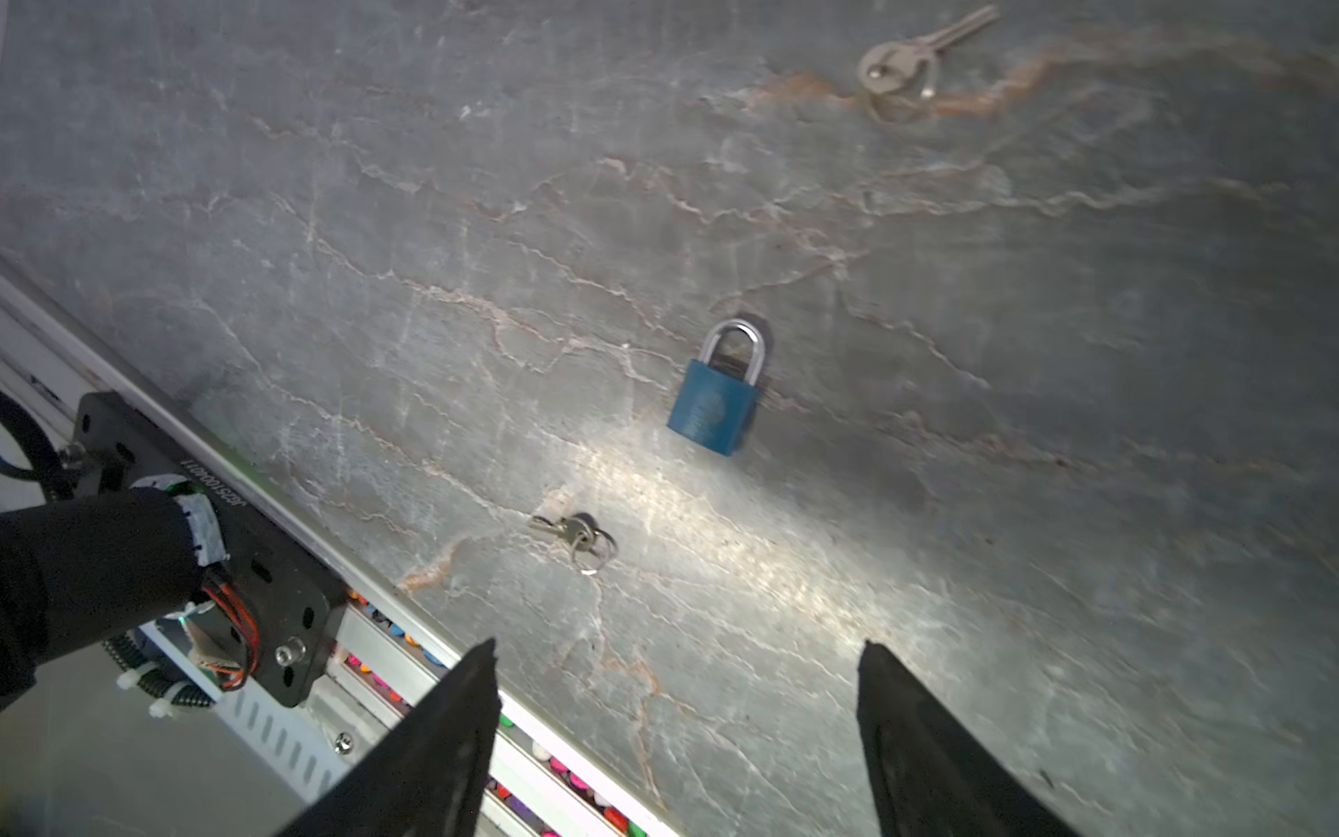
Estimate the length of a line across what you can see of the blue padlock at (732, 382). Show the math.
Actual size ≈ 2.7 cm
Edge pixels: (688, 366), (762, 394)
Apparent size = √((762 − 688)² + (394 − 366)²) = 79 px
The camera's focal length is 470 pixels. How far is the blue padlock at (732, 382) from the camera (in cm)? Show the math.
Distance = focal length × actual size / apparent size = 470 × 2.7 / 79 = 16.1 cm
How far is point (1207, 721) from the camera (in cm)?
13.7
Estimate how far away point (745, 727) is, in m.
0.177
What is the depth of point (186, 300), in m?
0.247
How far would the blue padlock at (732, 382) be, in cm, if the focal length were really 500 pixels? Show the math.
Distance = focal length × actual size / apparent size = 500 × 2.7 / 79 = 17.1 cm
